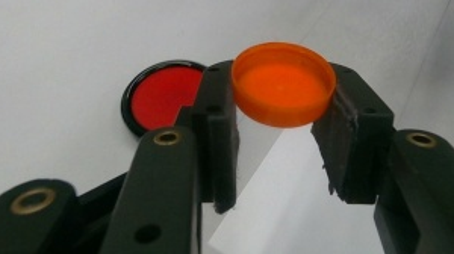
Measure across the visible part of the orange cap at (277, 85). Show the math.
Physical size ≈ 2.6 cm
Edge pixels: (233, 85), (336, 85)
Apparent size = 336 - 233 = 103 px
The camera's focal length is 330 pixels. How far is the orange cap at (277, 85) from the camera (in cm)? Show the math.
Distance from the camera = focal length * physical size / apparent size = 330 * 2.6 / 103 = 8.3 cm
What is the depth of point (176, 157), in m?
0.066
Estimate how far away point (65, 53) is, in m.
0.250
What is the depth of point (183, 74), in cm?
22.6
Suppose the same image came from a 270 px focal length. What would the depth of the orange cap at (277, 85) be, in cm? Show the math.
Distance from the camera = focal length * physical size / apparent size = 270 * 2.6 / 103 = 6.8 cm
